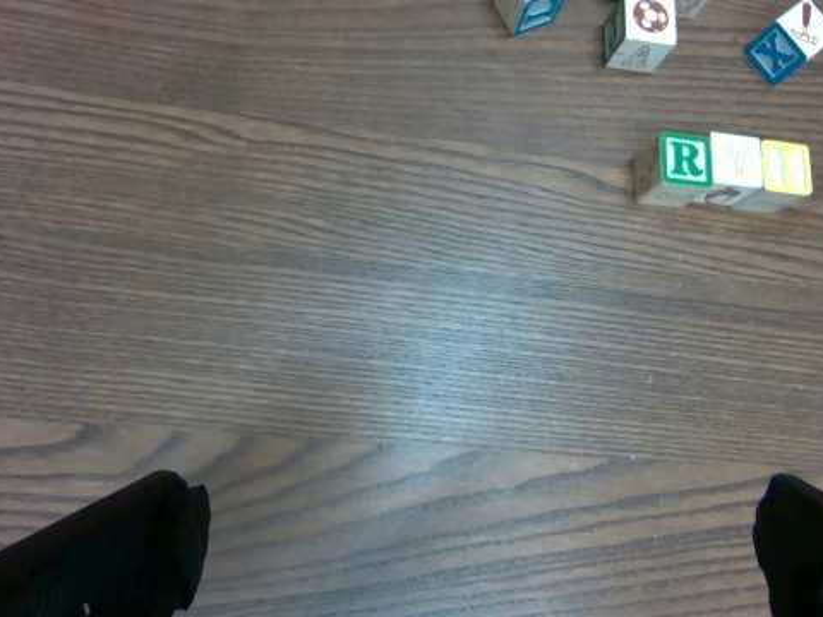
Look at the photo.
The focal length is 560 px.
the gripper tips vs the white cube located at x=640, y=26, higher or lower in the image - lower
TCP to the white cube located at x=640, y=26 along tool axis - 27 centimeters
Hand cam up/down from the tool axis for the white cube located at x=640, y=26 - up
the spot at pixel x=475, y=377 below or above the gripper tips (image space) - above
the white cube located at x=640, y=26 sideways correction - 10 centimeters right
